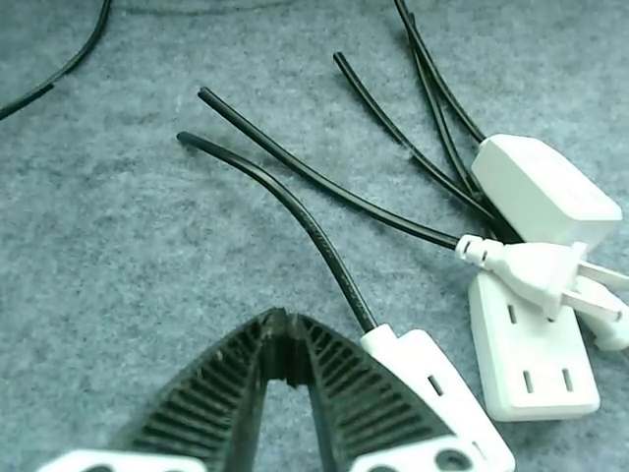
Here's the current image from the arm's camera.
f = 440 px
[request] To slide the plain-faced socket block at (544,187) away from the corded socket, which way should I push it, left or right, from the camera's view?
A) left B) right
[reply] B
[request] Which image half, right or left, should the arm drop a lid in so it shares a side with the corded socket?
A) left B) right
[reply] B
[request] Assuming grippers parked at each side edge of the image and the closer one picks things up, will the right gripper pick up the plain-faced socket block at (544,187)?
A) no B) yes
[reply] B
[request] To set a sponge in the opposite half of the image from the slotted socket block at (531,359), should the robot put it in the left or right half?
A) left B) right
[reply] A
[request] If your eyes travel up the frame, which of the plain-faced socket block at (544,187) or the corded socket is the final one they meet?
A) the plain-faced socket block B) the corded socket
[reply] A
